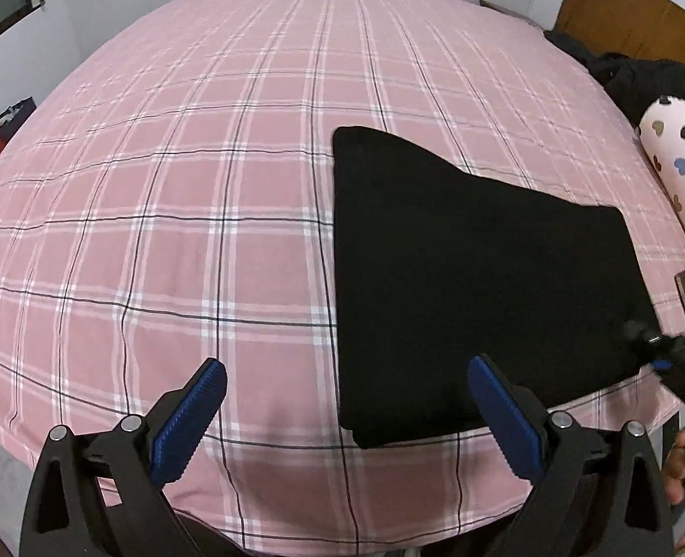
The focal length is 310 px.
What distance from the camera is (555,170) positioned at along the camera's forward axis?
29.3cm

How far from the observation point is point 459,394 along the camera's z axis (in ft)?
0.577

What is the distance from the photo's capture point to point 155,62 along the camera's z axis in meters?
0.370

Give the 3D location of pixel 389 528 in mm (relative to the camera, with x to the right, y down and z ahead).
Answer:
(27, 152, 138)

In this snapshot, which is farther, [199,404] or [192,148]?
[192,148]

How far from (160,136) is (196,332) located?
231mm

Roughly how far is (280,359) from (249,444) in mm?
58

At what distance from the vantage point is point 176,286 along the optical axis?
197 millimetres

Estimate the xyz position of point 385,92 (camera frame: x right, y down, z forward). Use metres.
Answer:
(0.051, -0.227, 0.322)

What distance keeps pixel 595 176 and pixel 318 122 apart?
38.6 centimetres

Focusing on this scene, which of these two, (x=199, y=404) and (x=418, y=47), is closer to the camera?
(x=199, y=404)

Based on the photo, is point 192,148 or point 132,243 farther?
point 192,148

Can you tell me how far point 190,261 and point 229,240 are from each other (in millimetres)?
34

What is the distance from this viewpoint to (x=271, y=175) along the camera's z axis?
0.809ft

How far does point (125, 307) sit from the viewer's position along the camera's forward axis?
0.185 meters

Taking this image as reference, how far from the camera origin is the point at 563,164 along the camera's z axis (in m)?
0.302

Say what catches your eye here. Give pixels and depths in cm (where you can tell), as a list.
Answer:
- wooden headboard (644, 23)
- black pants (471, 270): 21.7 cm
- pink plaid bed (174, 196): 23.1 cm

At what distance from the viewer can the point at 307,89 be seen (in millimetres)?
313
